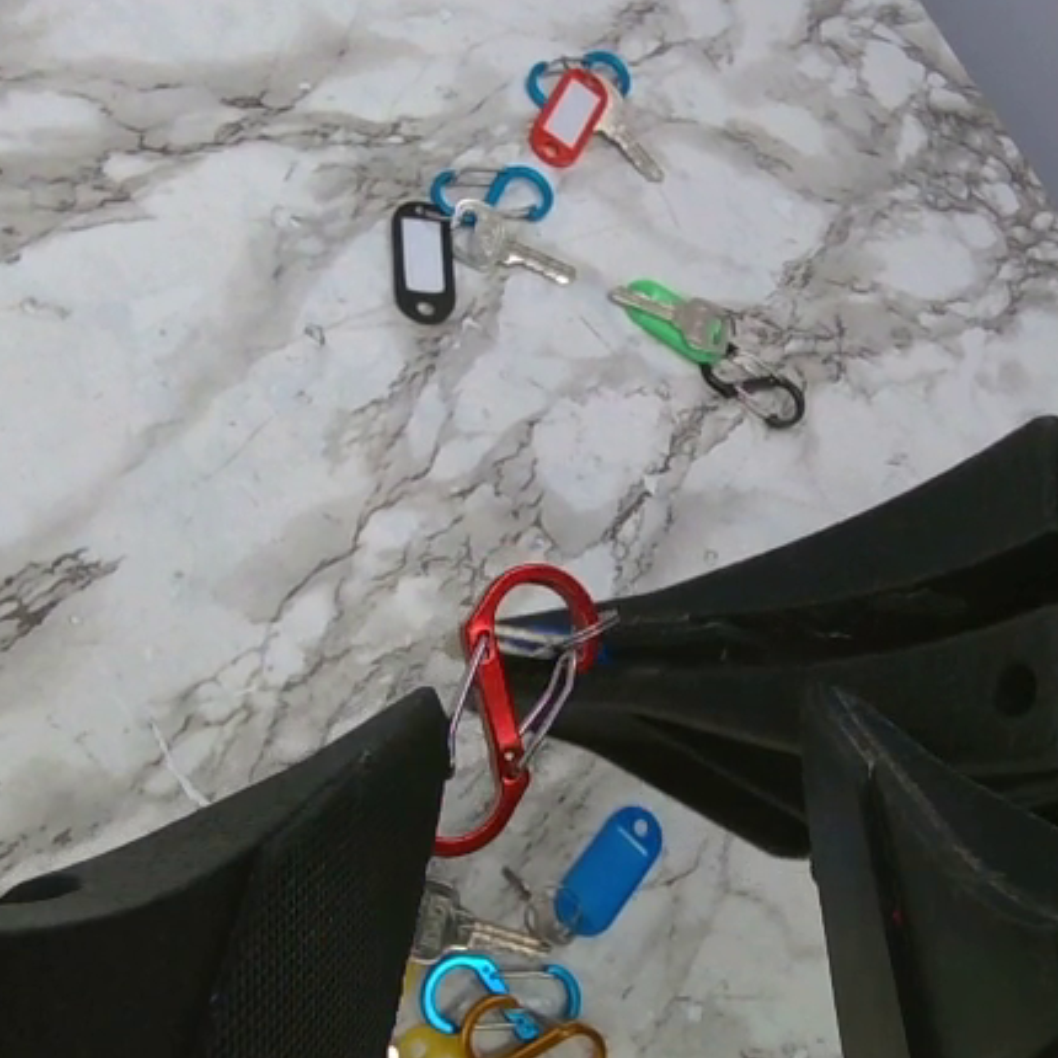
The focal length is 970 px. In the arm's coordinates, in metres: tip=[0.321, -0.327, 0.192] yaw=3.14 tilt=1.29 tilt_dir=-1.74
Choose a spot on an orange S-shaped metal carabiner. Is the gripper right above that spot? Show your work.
Orange S-shaped metal carabiner: pixel (505, 741)
Where the gripper would land: (367, 835)
Offset right in the image ~ -0.013 m, ignoring height (the point only appears right of the landing spot because of the viewpoint)
Offset up in the image ~ -0.003 m
Image right, in the arm's axes = (cos(yaw), sin(yaw)) = (cos(3.14), sin(3.14)) = (-1.000, 0.002)
Image up, in the arm's axes = (-sin(yaw), cos(yaw)) = (-0.002, -1.000)
Move = offset right * image right + offset up * image up = -0.013 * (-1.000, 0.002) + (-0.003) * (-0.002, -1.000) = (0.013, 0.003) m
New position = tip + move = (0.321, -0.327) + (0.013, 0.003) = (0.334, -0.324) m
Distance to move = sqrt(0.013**2 + 0.003**2) = 0.013 m
Lined up (within 0.02 m)? 0.013 < 0.02, so yes
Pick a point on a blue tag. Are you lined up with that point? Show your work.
Blue tag: pixel (608, 869)
Where the gripper would land: (367, 835)
Offset right in the image ~ 0.080 m
Offset up in the image ~ -0.007 m
Image right, in the arm's axes = (cos(yaw), sin(yaw)) = (cos(3.14), sin(3.14)) = (-1.000, 0.002)
Image up, in the arm's axes = (-sin(yaw), cos(yaw)) = (-0.002, -1.000)
Move = offset right * image right + offset up * image up = 0.080 * (-1.000, 0.002) + (-0.007) * (-0.002, -1.000) = (-0.080, 0.007) m
New position = tip + move = (0.321, -0.327) + (-0.080, 0.007) = (0.241, -0.320) m
Distance to move = sqrt((-0.080)**2 + 0.007**2) = 0.080 m
Lined up (within 0.02 m)? 0.080 >= 0.02, so no
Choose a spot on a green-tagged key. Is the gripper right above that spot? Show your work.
Green-tagged key: pixel (692, 328)
Where the gripper would land: (367, 835)
Offset right in the image ~ 0.110 m
Offset up in the image ~ 0.212 m
Image right, in the arm's axes = (cos(yaw), sin(yaw)) = (cos(3.14), sin(3.14)) = (-1.000, 0.002)
Image up, in the arm's axes = (-sin(yaw), cos(yaw)) = (-0.002, -1.000)
Move = offset right * image right + offset up * image up = 0.110 * (-1.000, 0.002) + 0.212 * (-0.002, -1.000) = (-0.110, -0.212) m
New position = tip + move = (0.321, -0.327) + (-0.110, -0.212) = (0.211, -0.539) m
Distance to move = sqrt((-0.110)**2 + (-0.212)**2) = 0.239 m
Lined up (within 0.02 m)? 0.239 >= 0.02, so no
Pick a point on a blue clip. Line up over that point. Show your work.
Blue clip: pixel (594, 60)
Where the gripper would land: (367, 835)
Offset right in the image ~ 0.059 m
Offset up in the image ~ 0.335 m
Image right, in the arm's axes = (cos(yaw), sin(yaw)) = (cos(3.14), sin(3.14)) = (-1.000, 0.002)
Image up, in the arm's axes = (-sin(yaw), cos(yaw)) = (-0.002, -1.000)
Move = offset right * image right + offset up * image up = 0.059 * (-1.000, 0.002) + 0.335 * (-0.002, -1.000) = (-0.060, -0.335) m
New position = tip + move = (0.321, -0.327) + (-0.060, -0.335) = (0.261, -0.662) m
Distance to move = sqrt((-0.060)**2 + (-0.335)**2) = 0.340 m
Lined up already (within 0.02 m)? 0.340 >= 0.02, so no
